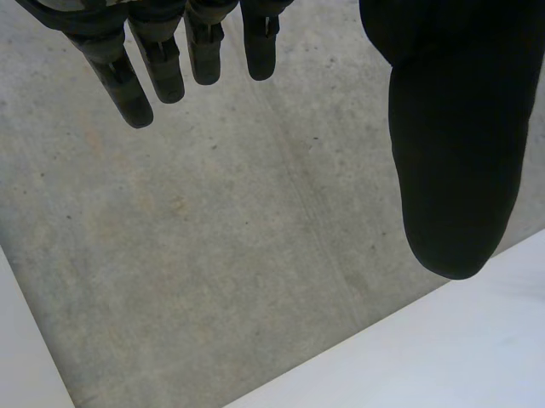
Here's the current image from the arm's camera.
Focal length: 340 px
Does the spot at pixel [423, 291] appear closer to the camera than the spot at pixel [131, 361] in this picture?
No.
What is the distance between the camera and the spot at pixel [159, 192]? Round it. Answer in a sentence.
In camera coordinates, the spot at pixel [159, 192] has a depth of 26 inches.
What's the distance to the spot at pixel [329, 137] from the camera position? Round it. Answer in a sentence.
From the viewpoint of this photo, the spot at pixel [329, 137] is 29 inches away.
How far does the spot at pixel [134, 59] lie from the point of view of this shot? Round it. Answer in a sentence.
The estimated depth of the spot at pixel [134, 59] from the camera is 26 inches.
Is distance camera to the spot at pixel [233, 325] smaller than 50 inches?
Yes.
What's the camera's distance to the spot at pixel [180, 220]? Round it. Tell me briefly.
The depth at the spot at pixel [180, 220] is 27 inches.
